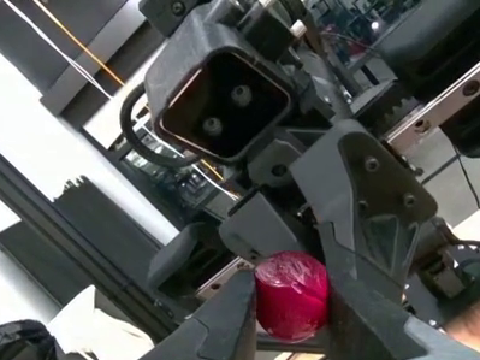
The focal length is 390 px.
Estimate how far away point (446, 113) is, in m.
0.147
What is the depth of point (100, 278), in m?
0.548
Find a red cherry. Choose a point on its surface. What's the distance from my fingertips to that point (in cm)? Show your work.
Where the fingertips would meet: pixel (294, 282), depth ≈ 10.9 cm
Red cherry: pixel (290, 276), depth ≈ 9.8 cm
Ahead = object depth − fingertip depth = 9.8 − 10.9 = -1.1 cm
Right of the fingertips ≈ -0.2 cm
Down from the fingertips ≈ -0.4 cm
Total distance = √(ahead² + right² + down²) = √((-1.1)² + (-0.2)² + (-0.4)²) = 1.2 cm
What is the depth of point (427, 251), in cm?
53.7
